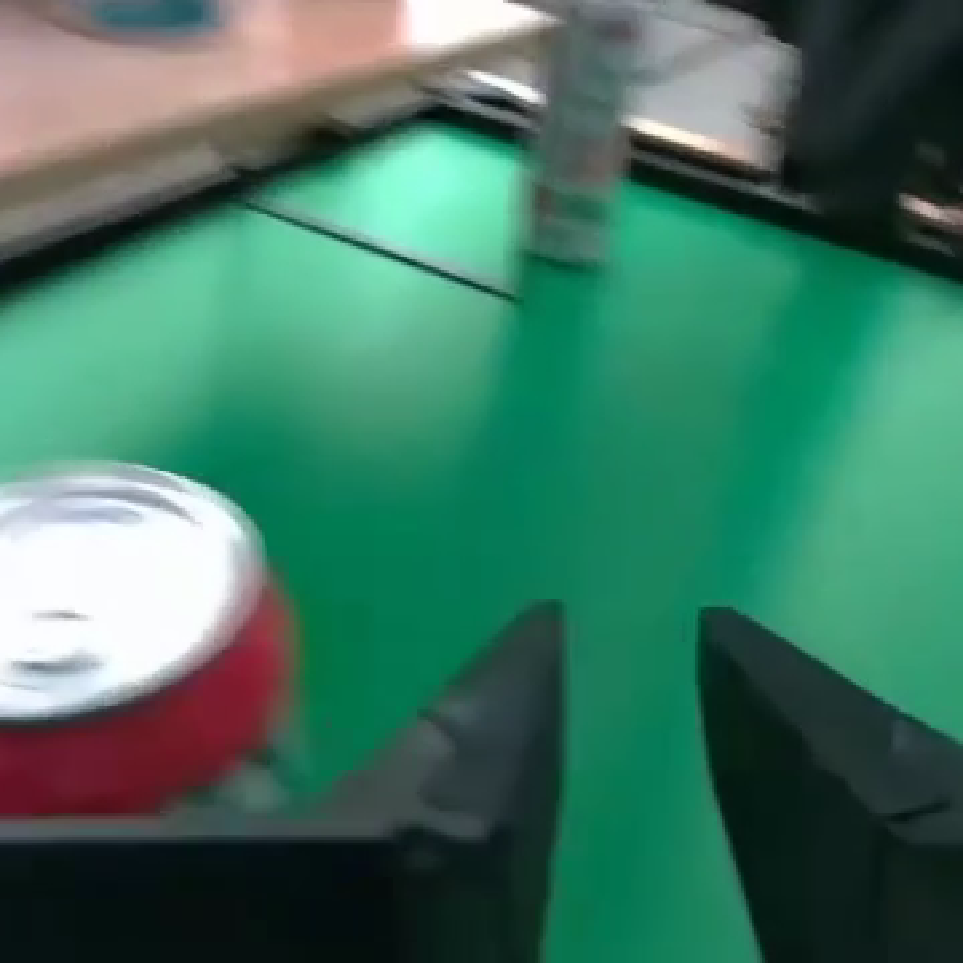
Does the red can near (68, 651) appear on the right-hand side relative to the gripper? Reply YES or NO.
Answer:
NO
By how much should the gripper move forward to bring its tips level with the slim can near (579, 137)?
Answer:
Close to 42.3 centimeters.
